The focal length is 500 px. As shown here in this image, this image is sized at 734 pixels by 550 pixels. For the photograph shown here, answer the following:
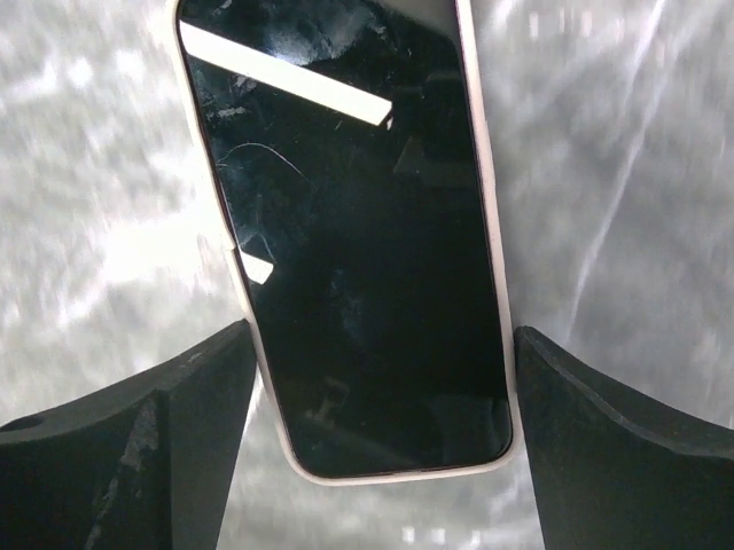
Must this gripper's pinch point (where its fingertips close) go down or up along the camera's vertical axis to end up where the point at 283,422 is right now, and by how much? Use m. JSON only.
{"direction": "down", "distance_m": 0.026}

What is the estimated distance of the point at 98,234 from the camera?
0.158 m

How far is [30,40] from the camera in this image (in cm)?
14.3

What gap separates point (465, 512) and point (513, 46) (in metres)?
0.150

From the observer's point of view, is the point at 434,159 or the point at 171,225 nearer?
the point at 434,159

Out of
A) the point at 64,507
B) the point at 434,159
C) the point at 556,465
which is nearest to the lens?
the point at 64,507

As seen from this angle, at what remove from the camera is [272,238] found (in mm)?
139

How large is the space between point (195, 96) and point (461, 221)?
77mm

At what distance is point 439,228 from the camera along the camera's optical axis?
0.133 metres

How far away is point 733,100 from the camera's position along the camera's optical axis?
12.3 centimetres

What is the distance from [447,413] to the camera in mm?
143

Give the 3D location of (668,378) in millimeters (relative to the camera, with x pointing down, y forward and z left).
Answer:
(32, 148, -94)

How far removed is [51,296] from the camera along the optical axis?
167mm

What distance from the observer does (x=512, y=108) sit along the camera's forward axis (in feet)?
0.430

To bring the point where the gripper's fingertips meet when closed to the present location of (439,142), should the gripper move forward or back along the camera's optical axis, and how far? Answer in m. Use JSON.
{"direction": "back", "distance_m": 0.022}

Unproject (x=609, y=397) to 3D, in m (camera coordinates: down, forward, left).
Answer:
(0.022, 0.087, -0.044)

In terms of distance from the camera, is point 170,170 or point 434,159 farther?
point 170,170

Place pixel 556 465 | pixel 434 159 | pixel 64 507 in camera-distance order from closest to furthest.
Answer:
1. pixel 64 507
2. pixel 556 465
3. pixel 434 159

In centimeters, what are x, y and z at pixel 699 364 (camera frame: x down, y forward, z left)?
(2.8, 14.5, -10.2)

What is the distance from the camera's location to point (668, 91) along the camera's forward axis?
124mm

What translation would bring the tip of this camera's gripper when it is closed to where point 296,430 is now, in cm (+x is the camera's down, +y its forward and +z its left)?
(2.9, 0.3, 2.6)

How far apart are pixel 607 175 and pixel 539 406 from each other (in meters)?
0.067

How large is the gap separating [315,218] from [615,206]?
0.084 m

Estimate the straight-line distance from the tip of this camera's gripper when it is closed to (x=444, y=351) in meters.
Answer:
0.019

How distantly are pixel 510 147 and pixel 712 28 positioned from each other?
58 millimetres

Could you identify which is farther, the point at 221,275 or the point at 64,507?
the point at 221,275

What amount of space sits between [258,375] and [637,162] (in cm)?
13.1
